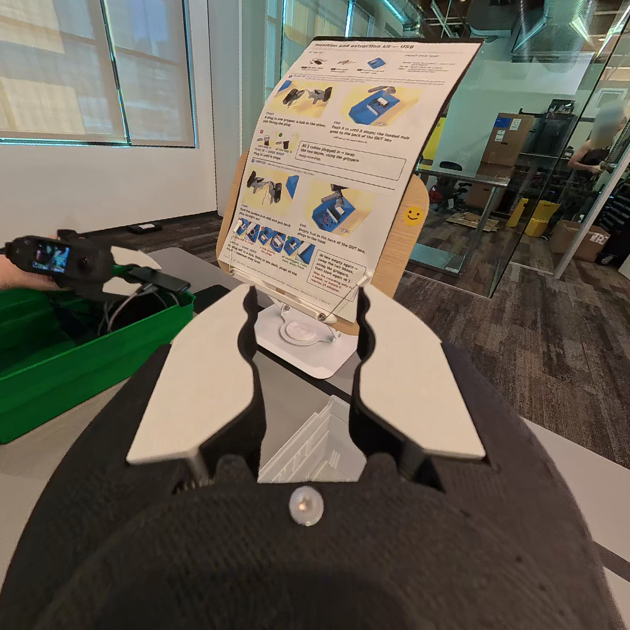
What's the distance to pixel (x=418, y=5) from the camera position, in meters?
4.187 m
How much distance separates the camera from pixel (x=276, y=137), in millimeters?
458 mm
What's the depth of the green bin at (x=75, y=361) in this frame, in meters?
0.373 m
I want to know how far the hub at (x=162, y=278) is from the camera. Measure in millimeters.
479 mm
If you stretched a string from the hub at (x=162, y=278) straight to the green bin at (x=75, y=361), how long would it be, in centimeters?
17.0 cm
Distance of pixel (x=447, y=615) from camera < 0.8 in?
No
